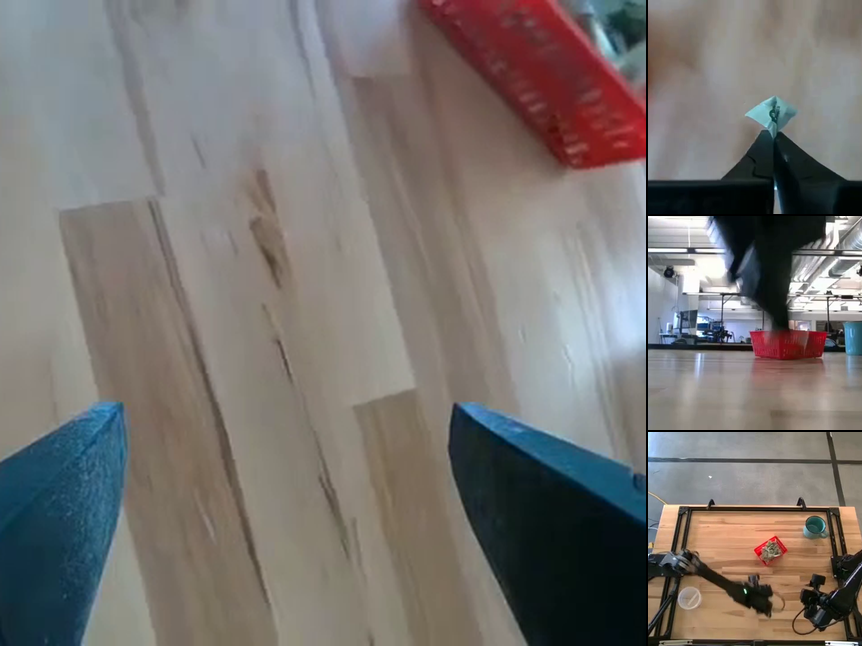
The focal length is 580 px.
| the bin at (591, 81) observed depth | 27 cm. |
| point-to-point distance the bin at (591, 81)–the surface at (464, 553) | 21 cm. |
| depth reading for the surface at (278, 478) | 23 cm. |
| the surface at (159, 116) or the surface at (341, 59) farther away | The surface at (341, 59). |
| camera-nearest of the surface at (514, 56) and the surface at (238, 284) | The surface at (238, 284). |
